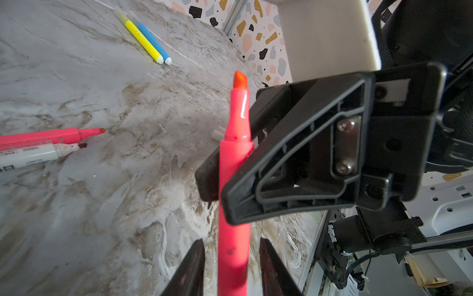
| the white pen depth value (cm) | 15.0 |
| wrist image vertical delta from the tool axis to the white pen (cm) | 2.2 up |
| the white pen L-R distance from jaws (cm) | 17.5 left |
